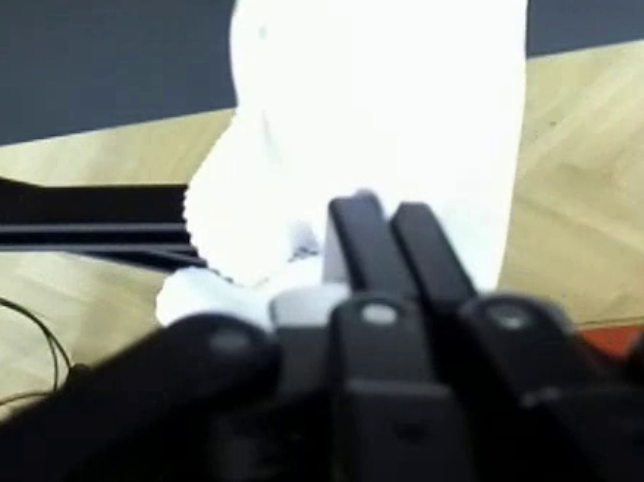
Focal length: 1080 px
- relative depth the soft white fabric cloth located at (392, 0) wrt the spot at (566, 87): -147 cm
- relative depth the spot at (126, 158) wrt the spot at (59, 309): -44 cm
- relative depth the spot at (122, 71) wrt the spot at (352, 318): 53 cm
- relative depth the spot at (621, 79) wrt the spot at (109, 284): -44 cm
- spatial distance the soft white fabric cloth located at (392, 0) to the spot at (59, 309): 204 cm
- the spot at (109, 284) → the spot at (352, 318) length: 199 cm
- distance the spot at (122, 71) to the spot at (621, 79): 114 cm
